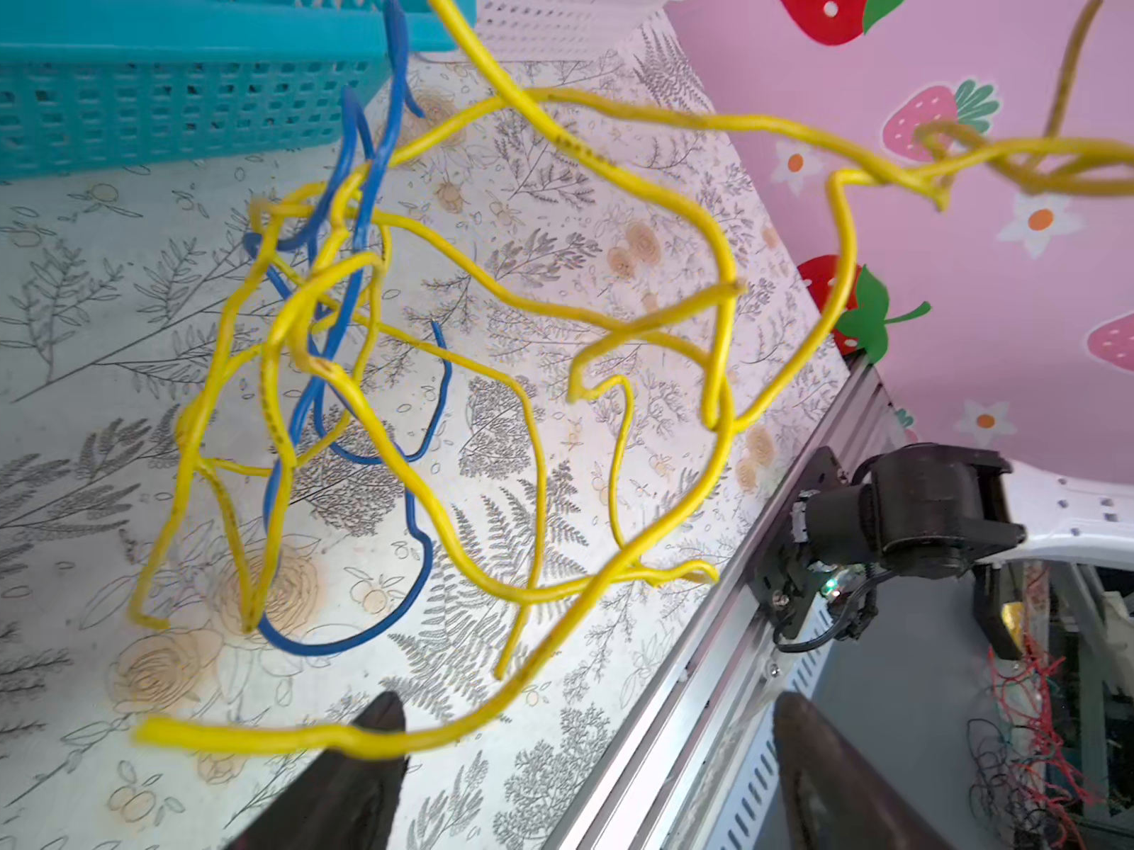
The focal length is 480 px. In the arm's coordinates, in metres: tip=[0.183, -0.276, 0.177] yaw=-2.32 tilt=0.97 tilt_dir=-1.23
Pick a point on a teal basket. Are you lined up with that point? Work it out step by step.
Teal basket: pixel (67, 83)
Where the gripper would land if lowered vertically: (387, 674)
Offset right in the image ~ -0.135 m
Offset up in the image ~ 0.170 m
Image right, in the arm's axes = (cos(yaw), sin(yaw)) = (cos(-2.32), sin(-2.32)) = (-0.681, -0.732)
Image up, in the arm's axes = (-sin(yaw), cos(yaw)) = (0.732, -0.681)
Move = offset right * image right + offset up * image up = -0.135 * (-0.681, -0.732) + 0.170 * (0.732, -0.681) = (0.216, -0.017) m
New position = tip + move = (0.183, -0.276) + (0.216, -0.017) = (0.399, -0.293) m
Distance to move = sqrt(0.216**2 + (-0.017)**2) = 0.217 m
Lined up (within 0.02 m)? 0.217 >= 0.02, so no
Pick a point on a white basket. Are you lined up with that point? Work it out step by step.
White basket: pixel (530, 30)
Where the gripper would land if lowered vertically: (387, 674)
Offset right in the image ~ 0.030 m
Offset up in the image ~ 0.380 m
Image right, in the arm's axes = (cos(yaw), sin(yaw)) = (cos(-2.32), sin(-2.32)) = (-0.681, -0.732)
Image up, in the arm's axes = (-sin(yaw), cos(yaw)) = (0.732, -0.681)
Move = offset right * image right + offset up * image up = 0.030 * (-0.681, -0.732) + 0.380 * (0.732, -0.681) = (0.258, -0.281) m
New position = tip + move = (0.183, -0.276) + (0.258, -0.281) = (0.441, -0.557) m
Distance to move = sqrt(0.258**2 + (-0.281)**2) = 0.381 m
Lined up (within 0.02 m)? 0.381 >= 0.02, so no
